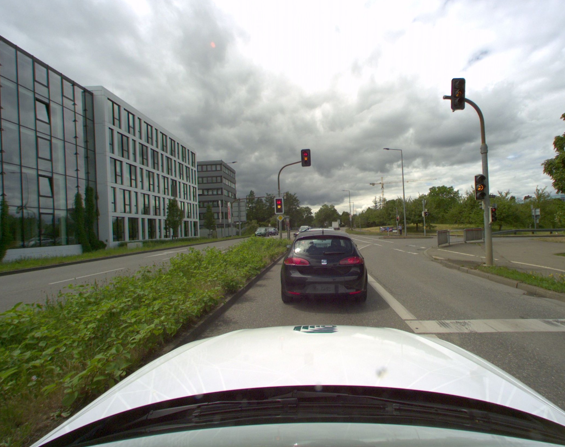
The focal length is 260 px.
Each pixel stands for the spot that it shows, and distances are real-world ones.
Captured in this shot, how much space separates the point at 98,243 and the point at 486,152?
37.1 m

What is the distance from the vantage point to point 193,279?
6.51 meters

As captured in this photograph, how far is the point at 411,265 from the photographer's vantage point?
9622mm

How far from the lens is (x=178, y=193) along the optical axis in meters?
49.7

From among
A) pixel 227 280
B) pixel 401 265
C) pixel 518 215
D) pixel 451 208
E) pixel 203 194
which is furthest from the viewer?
pixel 203 194

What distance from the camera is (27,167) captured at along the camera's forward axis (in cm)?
2597

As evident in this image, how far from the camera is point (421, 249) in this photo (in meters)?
15.3

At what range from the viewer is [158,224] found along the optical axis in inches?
1721

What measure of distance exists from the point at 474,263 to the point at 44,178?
35.2 meters

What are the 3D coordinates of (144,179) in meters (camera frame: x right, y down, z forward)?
(-19.40, -6.16, 40.38)

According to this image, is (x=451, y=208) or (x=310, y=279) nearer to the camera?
(x=310, y=279)

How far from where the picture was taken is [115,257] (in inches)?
634

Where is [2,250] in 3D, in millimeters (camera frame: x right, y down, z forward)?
(-21785, 2132, 23447)

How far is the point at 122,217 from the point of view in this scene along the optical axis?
3549 cm

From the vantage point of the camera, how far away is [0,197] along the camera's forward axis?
24071 millimetres

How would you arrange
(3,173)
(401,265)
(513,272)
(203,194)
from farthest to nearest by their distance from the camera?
(203,194) > (3,173) > (401,265) > (513,272)

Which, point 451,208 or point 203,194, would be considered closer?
point 451,208

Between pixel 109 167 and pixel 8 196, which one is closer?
pixel 8 196

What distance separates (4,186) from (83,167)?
32.6ft

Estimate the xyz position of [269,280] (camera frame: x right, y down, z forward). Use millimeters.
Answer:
(-331, 1613, 7608)

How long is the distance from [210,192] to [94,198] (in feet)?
143

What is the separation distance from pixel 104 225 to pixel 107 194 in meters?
3.48

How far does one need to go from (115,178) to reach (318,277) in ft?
122
